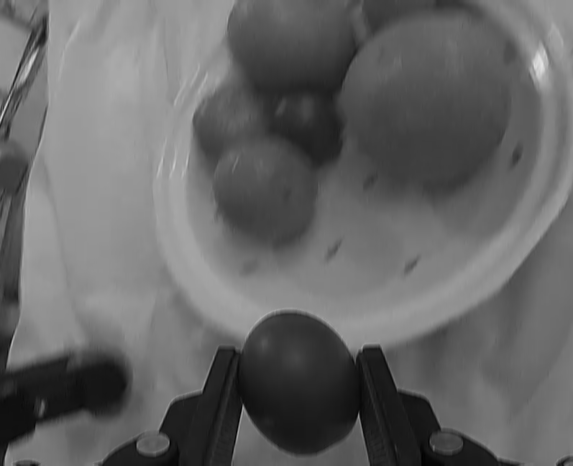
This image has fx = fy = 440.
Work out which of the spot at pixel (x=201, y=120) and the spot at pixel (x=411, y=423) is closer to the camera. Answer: The spot at pixel (x=411, y=423) is closer.
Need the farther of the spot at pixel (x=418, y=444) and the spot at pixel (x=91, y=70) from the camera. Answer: The farther one is the spot at pixel (x=91, y=70).
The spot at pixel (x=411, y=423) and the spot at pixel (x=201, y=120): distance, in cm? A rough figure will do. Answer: 16 cm
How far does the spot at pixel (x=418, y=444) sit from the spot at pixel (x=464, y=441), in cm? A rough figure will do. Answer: Around 1 cm.
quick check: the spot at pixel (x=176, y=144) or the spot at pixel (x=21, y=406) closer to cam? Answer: Closer: the spot at pixel (x=21, y=406)
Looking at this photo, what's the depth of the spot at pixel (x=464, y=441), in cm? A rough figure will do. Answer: I'd say 7 cm.
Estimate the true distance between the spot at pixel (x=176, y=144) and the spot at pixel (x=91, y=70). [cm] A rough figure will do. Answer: 14 cm
